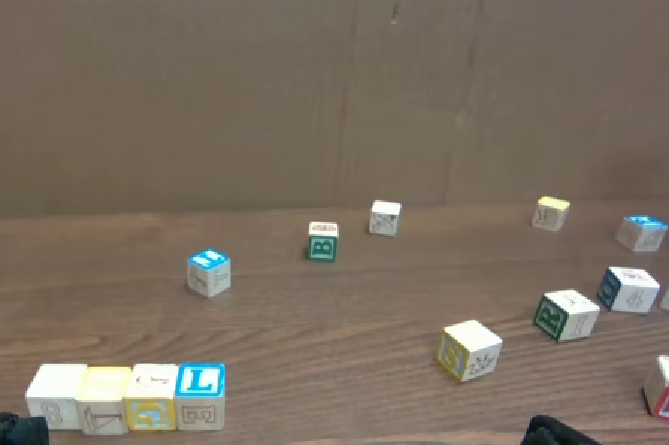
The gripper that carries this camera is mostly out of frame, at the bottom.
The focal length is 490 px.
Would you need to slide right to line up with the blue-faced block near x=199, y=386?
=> Nope
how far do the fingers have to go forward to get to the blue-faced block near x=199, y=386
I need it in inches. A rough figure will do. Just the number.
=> 7
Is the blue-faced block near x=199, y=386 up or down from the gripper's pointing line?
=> down
